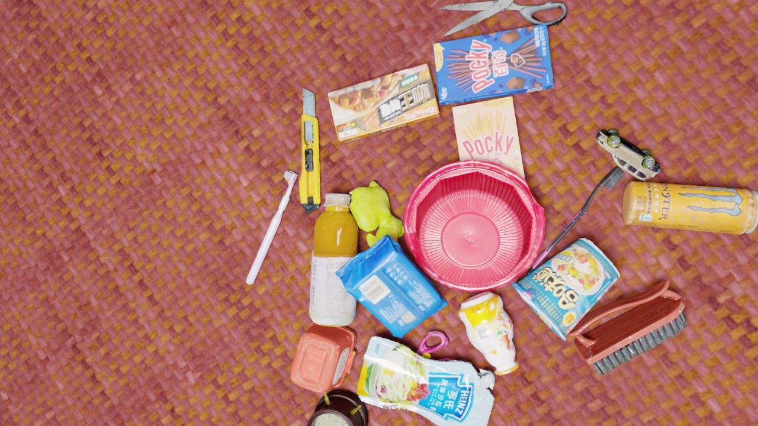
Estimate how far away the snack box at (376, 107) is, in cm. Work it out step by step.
Edges: (332, 117), (434, 88)
True span across the line of sight ≈ 15.5 cm
Span in the image = √((434 - 332)² + (117 - 88)²) = 106 px
Focal length ≈ 540 px
Depth = focal length × true span / span in the image = 540 × 15.5 / 106 = 79.0 cm
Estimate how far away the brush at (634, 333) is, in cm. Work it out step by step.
Edges: (580, 353), (682, 298)
True span across the line of sight ≈ 15.1 cm
Span in the image = √((682 - 580)² + (353 - 298)²) = 116 px
Depth = focal length × true span / span in the image = 540 × 15.1 / 116 = 70.3 cm
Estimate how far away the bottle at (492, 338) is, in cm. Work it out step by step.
Edges: (474, 295), (509, 373)
True span across the line of sight ≈ 11.7 cm
Span in the image = √((509 - 474)² + (373 - 295)²) = 85 px
Depth = focal length × true span / span in the image = 540 × 11.7 / 85 = 74.3 cm
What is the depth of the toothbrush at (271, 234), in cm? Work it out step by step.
Edges: (292, 170), (251, 285)
True span across the line of sight ≈ 18.7 cm
Span in the image = √((292 - 251)² + (285 - 170)²) = 122 px
Depth = focal length × true span / span in the image = 540 × 18.7 / 122 = 82.8 cm
